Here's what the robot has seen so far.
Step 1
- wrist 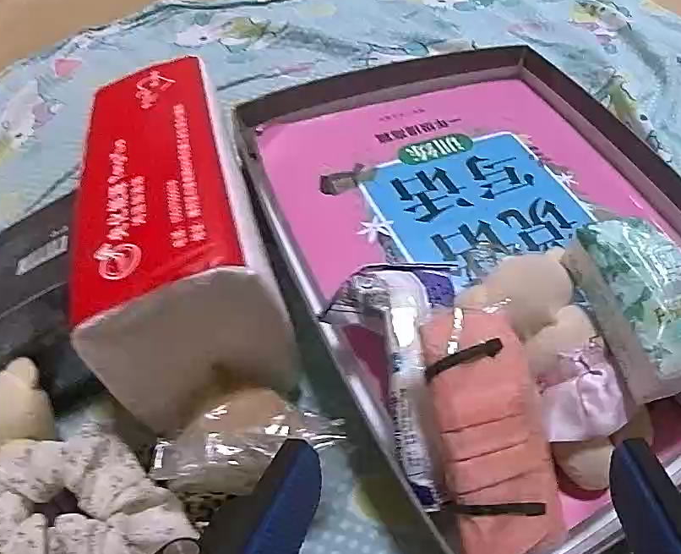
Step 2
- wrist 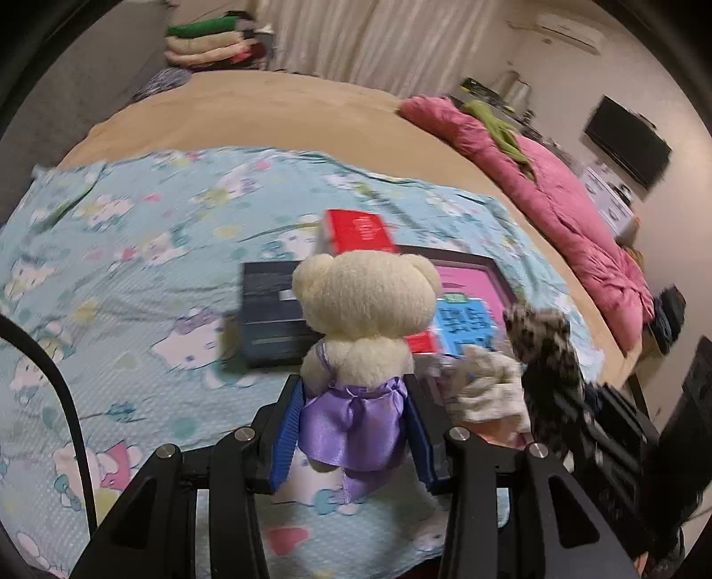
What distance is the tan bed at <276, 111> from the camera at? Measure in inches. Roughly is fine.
25 in
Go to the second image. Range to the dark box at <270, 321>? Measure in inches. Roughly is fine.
8 in
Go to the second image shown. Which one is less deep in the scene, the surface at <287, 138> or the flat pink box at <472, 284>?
the flat pink box at <472, 284>
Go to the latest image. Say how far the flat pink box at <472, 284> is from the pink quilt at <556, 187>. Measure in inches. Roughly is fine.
32 in
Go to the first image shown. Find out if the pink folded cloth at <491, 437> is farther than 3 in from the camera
yep
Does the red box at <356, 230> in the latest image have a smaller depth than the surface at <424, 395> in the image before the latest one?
nope
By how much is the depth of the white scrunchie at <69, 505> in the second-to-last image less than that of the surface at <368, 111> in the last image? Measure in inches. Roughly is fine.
27 in
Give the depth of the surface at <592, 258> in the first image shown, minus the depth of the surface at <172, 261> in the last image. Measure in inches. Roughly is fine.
-3 in
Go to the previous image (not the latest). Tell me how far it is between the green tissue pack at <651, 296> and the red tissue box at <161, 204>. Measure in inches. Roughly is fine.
7 in
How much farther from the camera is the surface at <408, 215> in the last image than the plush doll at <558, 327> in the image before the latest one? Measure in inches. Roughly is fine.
11 in
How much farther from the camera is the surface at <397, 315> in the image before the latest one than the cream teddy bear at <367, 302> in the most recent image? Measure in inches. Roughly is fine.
4 in
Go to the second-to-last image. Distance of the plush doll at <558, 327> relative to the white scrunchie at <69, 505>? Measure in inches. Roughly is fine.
8 in
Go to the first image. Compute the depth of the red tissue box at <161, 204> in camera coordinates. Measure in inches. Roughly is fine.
8 in
